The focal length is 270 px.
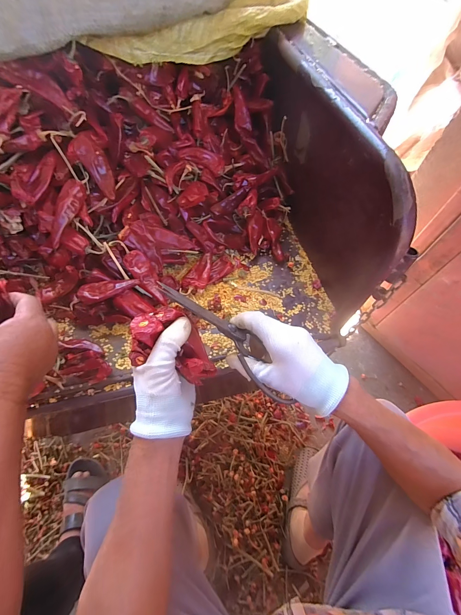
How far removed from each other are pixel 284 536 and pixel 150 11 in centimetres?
94.6

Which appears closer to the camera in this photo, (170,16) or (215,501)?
(170,16)

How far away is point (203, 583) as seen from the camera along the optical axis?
0.328m

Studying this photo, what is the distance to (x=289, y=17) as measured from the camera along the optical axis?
0.402 metres

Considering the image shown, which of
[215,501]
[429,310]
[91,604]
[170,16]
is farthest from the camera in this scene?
[429,310]

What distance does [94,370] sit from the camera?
35.5cm

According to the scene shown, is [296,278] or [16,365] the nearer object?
[16,365]

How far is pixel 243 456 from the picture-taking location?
68.0 cm

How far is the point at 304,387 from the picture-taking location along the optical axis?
291 mm

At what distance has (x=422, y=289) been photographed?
0.678 metres

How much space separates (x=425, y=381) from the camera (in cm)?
79.5

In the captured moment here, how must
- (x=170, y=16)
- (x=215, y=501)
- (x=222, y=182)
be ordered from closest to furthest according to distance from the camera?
(x=170, y=16), (x=222, y=182), (x=215, y=501)

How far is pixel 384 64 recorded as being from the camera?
819mm

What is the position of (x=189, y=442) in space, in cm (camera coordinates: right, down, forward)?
(-10.5, 34.8, 70.0)

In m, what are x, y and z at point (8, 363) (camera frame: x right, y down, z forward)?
(-0.203, 0.051, 0.250)

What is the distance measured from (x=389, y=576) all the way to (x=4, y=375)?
1.648 ft

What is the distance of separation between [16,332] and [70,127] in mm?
305

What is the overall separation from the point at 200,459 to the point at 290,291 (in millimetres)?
503

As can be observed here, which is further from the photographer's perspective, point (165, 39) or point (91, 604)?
point (165, 39)

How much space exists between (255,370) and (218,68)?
18.81 inches

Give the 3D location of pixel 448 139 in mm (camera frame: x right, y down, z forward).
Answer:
(473, -364, 591)

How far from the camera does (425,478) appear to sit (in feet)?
1.005

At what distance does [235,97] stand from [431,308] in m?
0.649
